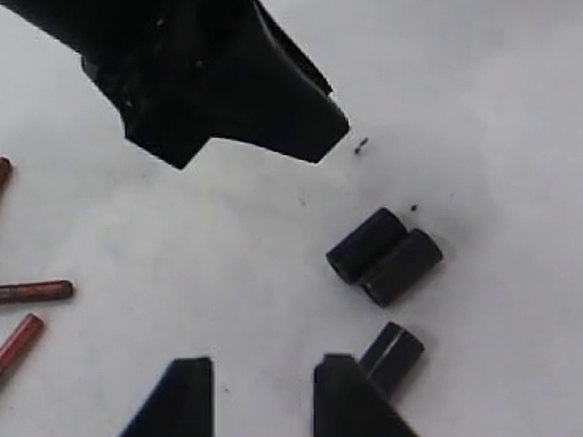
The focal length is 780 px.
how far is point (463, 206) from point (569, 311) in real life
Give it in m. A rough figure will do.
approx. 0.06 meters
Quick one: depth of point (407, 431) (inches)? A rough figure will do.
approx. 4 inches
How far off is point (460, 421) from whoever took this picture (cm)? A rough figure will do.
approx. 30 centimeters
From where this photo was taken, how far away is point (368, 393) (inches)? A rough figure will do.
approx. 4 inches
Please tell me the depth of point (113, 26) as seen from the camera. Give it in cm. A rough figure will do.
approx. 24 centimeters
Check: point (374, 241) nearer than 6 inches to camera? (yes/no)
no
